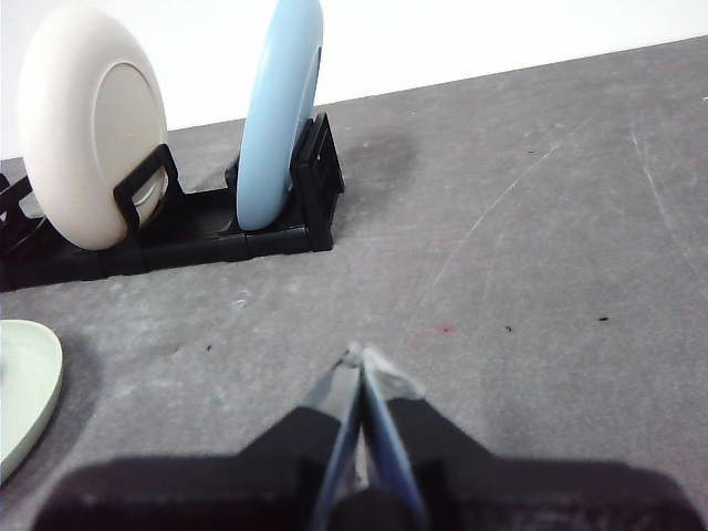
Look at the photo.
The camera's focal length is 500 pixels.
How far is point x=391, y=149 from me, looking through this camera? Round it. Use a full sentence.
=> Point x=391, y=149 has a depth from the camera of 55 cm.
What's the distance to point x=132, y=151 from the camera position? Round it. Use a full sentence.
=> From where the picture was taken, point x=132, y=151 is about 42 cm away.
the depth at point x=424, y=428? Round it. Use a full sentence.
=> The camera is separated from point x=424, y=428 by 9 cm.
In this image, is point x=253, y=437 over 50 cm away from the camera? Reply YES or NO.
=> NO
